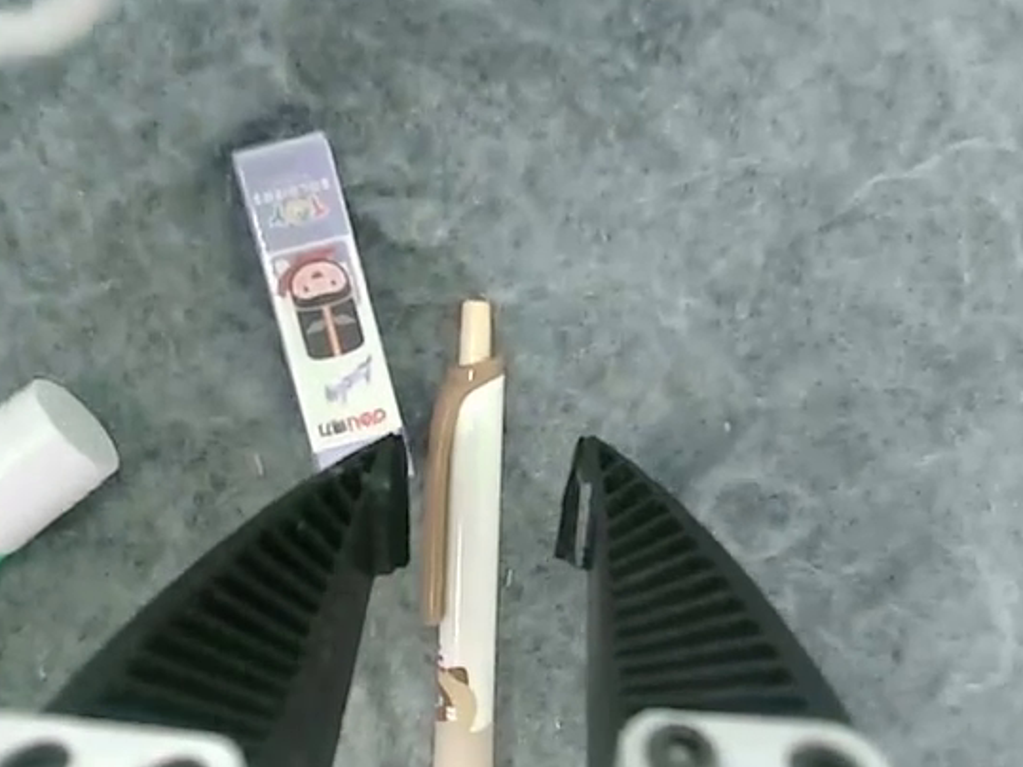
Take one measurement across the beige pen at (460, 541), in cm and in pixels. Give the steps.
True span: about 1.4 cm
Edge pixels: (423, 540), (497, 543)
Span in pixels = sqrt((497 - 423)^2 + (543 - 540)^2) = 74 px
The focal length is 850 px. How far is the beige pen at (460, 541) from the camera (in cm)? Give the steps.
Depth = focal length * true span / span in pixels = 850 * 1.4 / 74 = 16.1 cm
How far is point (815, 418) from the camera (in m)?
0.172
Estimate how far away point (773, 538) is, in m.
0.172
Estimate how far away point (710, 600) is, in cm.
9.7
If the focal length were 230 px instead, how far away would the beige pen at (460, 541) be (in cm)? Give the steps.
Depth = focal length * true span / span in pixels = 230 * 1.4 / 74 = 4.4 cm
